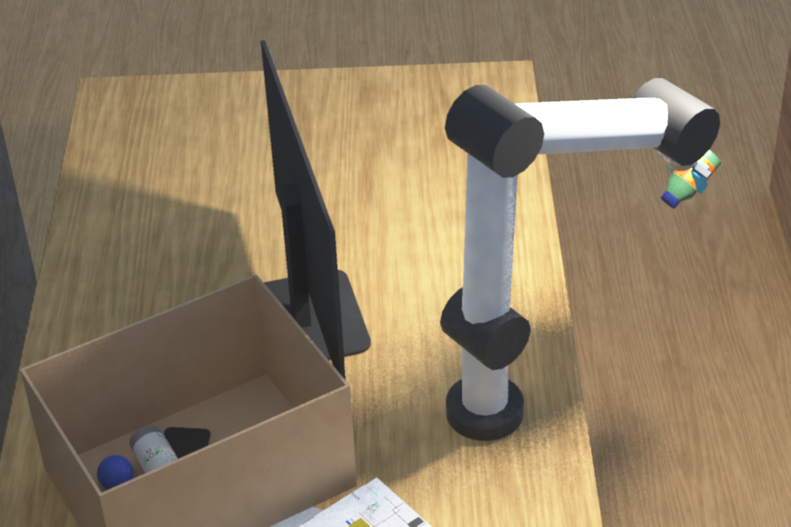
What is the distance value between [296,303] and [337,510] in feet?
1.437

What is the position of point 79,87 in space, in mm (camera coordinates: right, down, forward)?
(-654, -364, 3479)

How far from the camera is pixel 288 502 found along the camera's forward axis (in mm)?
2556

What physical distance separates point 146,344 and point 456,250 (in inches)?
26.29

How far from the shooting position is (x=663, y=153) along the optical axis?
2.506 metres

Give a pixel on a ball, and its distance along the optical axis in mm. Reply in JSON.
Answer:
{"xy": [114, 471], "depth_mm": 2589}

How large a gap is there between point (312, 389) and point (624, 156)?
74.39 inches

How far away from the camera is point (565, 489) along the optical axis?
8.542 feet

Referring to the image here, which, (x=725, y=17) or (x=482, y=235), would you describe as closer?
(x=482, y=235)

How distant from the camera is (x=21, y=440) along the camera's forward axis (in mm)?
2718

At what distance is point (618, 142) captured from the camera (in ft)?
8.019

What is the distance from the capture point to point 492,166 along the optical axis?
233.2 centimetres

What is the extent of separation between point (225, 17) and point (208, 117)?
1.545 m

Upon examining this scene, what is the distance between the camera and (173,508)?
242.5cm

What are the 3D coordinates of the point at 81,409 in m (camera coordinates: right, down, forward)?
(-0.491, 0.229, 2.635)

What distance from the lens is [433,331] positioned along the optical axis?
113.58 inches

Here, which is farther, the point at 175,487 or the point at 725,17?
the point at 725,17

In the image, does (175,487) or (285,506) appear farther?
(285,506)
